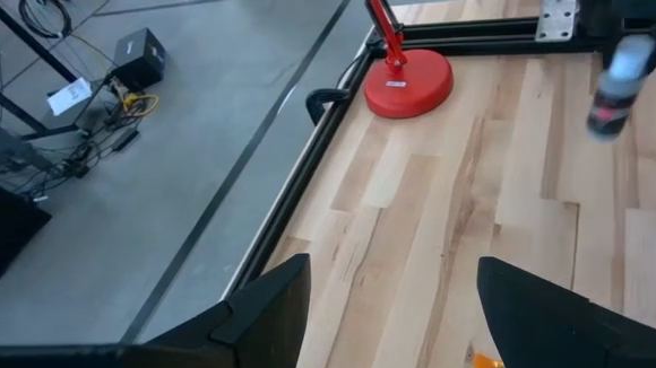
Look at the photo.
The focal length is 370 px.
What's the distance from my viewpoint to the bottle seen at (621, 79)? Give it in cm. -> Around 30.8 cm.
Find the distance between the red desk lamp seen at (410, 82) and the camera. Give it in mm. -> It's about 582 mm away.
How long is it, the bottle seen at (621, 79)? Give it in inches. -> It comes to about 3.9 in.
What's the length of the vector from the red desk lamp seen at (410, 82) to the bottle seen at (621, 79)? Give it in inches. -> Roughly 12.7 in in a straight line.
